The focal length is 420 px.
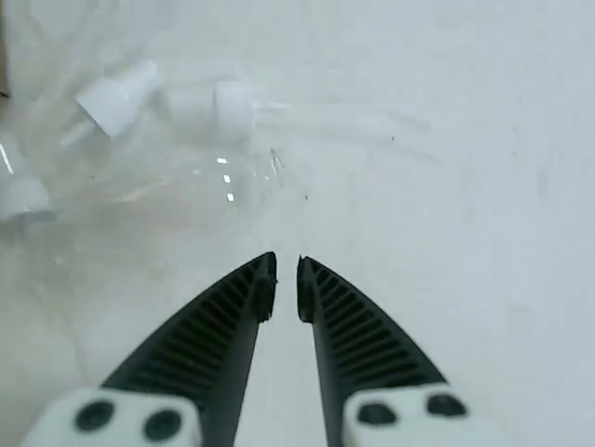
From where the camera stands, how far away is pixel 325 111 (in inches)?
9.67

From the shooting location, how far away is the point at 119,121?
0.217 m

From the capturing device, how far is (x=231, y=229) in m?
0.236

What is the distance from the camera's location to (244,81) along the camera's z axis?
0.239 metres

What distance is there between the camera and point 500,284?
0.261 m

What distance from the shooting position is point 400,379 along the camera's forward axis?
0.281 feet

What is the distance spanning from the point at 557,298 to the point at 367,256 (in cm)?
12.5

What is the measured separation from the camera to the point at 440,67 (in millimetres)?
254

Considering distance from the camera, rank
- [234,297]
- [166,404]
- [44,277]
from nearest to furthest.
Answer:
[166,404]
[234,297]
[44,277]

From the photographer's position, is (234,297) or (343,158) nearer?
(234,297)

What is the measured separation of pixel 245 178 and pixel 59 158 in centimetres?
9.7

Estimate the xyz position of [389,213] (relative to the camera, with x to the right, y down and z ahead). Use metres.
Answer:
(0.049, -0.006, 0.250)

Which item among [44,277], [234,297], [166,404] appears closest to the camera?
[166,404]

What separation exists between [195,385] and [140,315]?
6.15 inches

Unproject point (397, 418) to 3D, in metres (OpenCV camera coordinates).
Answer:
(0.016, 0.035, 0.075)

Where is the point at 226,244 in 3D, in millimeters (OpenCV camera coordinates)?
(-45, 12, 236)

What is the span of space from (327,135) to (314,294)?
147 millimetres

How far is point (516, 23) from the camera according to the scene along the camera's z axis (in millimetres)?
259

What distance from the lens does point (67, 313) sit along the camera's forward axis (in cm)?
21.9

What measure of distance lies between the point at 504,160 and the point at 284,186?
0.136m

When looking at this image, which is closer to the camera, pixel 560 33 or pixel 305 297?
pixel 305 297

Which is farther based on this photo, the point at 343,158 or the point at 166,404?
the point at 343,158

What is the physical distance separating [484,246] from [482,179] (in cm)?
4.1
